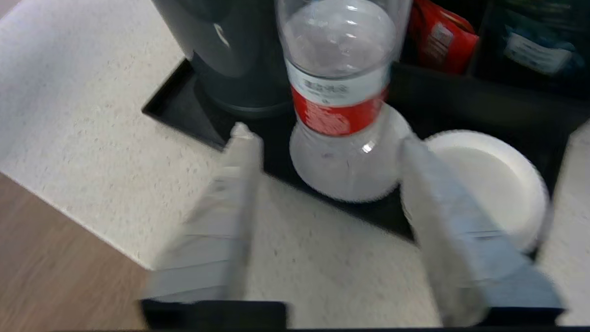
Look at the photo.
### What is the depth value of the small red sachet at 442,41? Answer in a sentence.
The small red sachet at 442,41 appears at a camera distance of 24.3 cm.

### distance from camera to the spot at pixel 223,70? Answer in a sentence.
Looking through the camera, the spot at pixel 223,70 is about 26.0 cm away.

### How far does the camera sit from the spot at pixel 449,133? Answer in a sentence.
The camera sees the spot at pixel 449,133 at a depth of 25.5 cm.

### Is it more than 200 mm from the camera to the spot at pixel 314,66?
No

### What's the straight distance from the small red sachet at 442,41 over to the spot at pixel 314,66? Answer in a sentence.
The distance separating the small red sachet at 442,41 and the spot at pixel 314,66 is roughly 13.8 cm.

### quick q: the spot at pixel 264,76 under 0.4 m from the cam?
Yes

